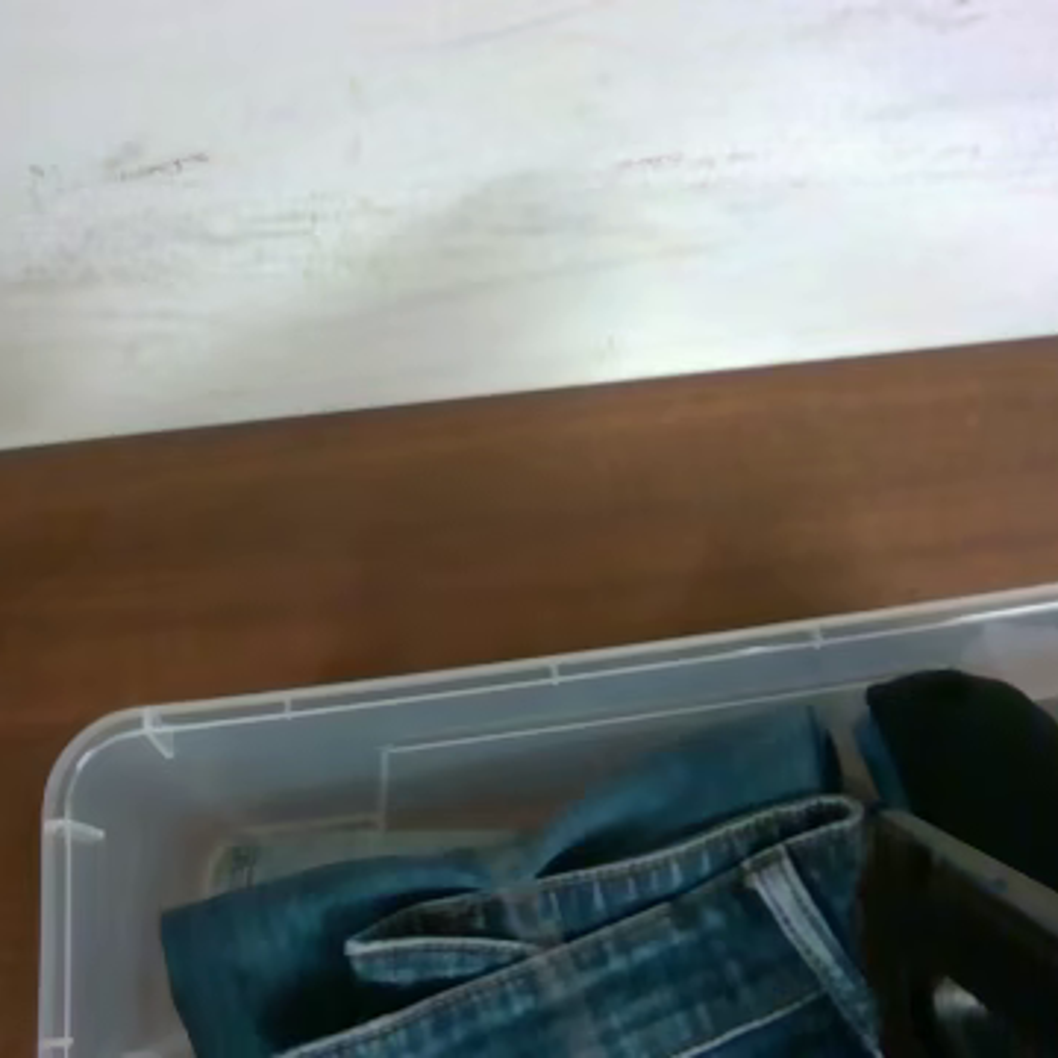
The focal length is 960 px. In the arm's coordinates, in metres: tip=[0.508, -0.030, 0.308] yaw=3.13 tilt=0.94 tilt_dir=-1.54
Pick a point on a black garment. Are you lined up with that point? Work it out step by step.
Black garment: at (1006, 789)
Where the gripper would land, going straight down: (435, 976)
Gap right in the image ~ 0.165 m
Gap up in the image ~ 0.048 m
Image right, in the arm's axes = (cos(yaw), sin(yaw)) = (cos(3.13), sin(3.13)) = (-1.000, 0.012)
Image up, in the arm's axes = (-sin(yaw), cos(yaw)) = (-0.012, -1.000)
Move = gap right * image right + gap up * image up = 0.165 * (-1.000, 0.012) + 0.048 * (-0.012, -1.000) = (-0.166, -0.046) m
Goal = tip + move = (0.508, -0.030) + (-0.166, -0.046) = (0.342, -0.076) m
Length of the move = sqrt((-0.166)**2 + (-0.046)**2) = 0.172 m
Lined up (within 0.02 m)? 0.172 >= 0.02, so no
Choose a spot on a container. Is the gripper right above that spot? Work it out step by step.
Container: at (465, 747)
Where the gripper would land, going straight down: (435, 976)
Gap right in the image ~ 0.011 m
Gap up in the image ~ 0.070 m
Image right, in the arm's axes = (cos(yaw), sin(yaw)) = (cos(3.13), sin(3.13)) = (-1.000, 0.012)
Image up, in the arm's axes = (-sin(yaw), cos(yaw)) = (-0.012, -1.000)
Move = gap right * image right + gap up * image up = 0.011 * (-1.000, 0.012) + 0.070 * (-0.012, -1.000) = (-0.012, -0.070) m
Goal = tip + move = (0.508, -0.030) + (-0.012, -0.070) = (0.496, -0.100) m
Length of the move = sqrt((-0.012)**2 + (-0.070)**2) = 0.071 m
Lined up (within 0.02 m)? 0.071 >= 0.02, so no
